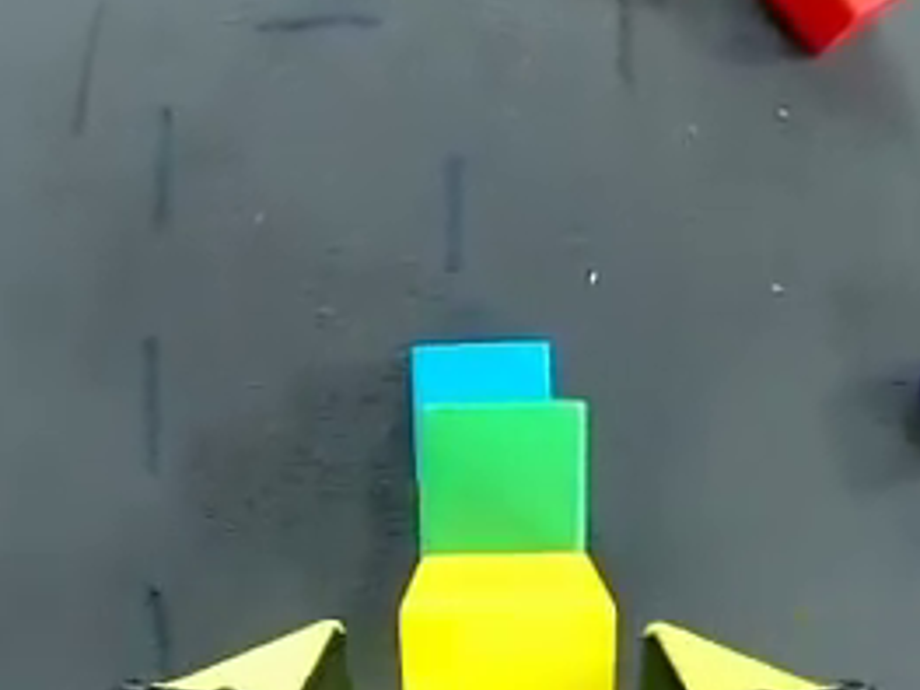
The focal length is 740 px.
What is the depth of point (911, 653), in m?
0.182
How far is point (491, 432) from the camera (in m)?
0.128
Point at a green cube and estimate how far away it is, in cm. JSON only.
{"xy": [501, 464], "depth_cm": 12.8}
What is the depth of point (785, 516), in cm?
18.5
